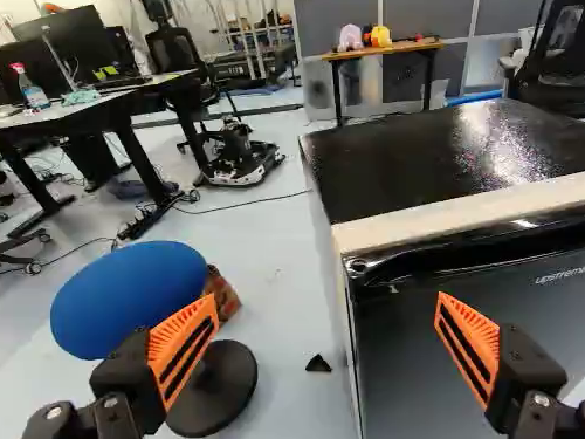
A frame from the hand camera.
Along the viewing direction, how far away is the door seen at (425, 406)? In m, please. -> 0.40 m
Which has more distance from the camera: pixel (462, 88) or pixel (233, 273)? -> pixel (462, 88)
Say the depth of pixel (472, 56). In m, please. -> 2.55 m
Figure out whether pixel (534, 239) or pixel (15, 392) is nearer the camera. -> pixel (534, 239)
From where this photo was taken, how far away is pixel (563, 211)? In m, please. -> 0.25 m
